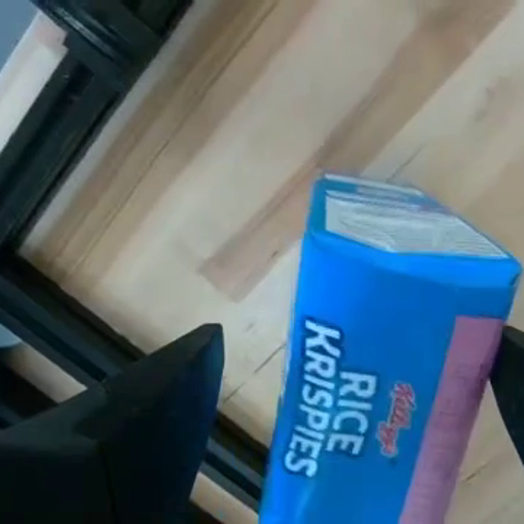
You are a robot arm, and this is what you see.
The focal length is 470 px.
[request] how far is the black metal frame rail at <10, 315> off the gripper centerline, left or right?
[reply] 15.0 centimetres to the left
[request] tcp to the black metal frame rail at <10, 315> along the approach axis, how far
[reply] 9.4 centimetres
